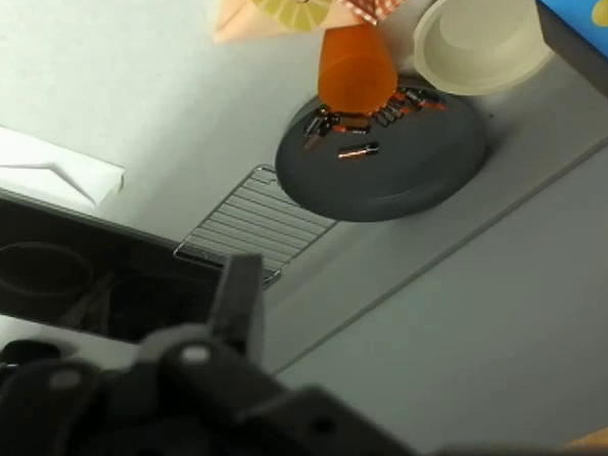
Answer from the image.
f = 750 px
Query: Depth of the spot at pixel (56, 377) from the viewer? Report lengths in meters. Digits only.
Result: 0.109
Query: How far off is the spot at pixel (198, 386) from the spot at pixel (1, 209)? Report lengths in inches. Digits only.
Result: 37.6
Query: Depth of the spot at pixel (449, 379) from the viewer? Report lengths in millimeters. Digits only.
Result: 901
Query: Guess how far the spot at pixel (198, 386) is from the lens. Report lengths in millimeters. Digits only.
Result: 109
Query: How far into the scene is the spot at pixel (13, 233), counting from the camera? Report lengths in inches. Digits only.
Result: 40.5
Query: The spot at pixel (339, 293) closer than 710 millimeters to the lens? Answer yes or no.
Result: no
